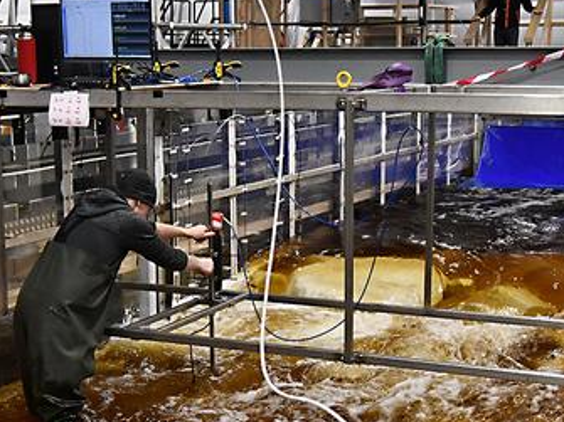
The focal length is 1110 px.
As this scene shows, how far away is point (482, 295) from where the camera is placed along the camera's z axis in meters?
9.85

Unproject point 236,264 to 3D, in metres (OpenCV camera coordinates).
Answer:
(-0.39, 0.46, 9.48)

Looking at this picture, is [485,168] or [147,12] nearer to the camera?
[147,12]

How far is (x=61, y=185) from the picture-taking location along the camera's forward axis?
24.8 feet

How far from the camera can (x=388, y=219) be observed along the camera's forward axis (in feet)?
42.9

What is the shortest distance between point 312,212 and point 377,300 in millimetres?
2399

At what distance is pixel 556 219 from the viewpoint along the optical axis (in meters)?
13.4

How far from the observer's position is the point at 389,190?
45.4 ft

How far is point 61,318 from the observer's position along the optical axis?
5.98 m

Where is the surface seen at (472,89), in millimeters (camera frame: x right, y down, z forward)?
(1007, -638, 5987)

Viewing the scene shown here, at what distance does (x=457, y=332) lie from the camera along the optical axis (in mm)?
8695

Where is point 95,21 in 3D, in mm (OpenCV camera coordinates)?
(-1141, -1155, 6855)

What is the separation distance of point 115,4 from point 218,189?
8.83 feet

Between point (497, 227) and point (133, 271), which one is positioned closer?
point (133, 271)

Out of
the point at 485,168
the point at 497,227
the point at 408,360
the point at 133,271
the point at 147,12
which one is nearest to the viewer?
the point at 408,360

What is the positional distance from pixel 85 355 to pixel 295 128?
5176mm

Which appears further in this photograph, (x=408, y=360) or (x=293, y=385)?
(x=293, y=385)

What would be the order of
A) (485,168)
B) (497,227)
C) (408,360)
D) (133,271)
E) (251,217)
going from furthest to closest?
(485,168), (497,227), (251,217), (133,271), (408,360)

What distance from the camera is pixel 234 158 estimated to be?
9481 mm

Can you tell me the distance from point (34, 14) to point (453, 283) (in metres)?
5.02

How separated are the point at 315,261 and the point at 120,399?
3834 millimetres

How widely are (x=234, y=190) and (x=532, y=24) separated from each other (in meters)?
5.07

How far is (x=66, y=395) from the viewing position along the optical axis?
6.04m
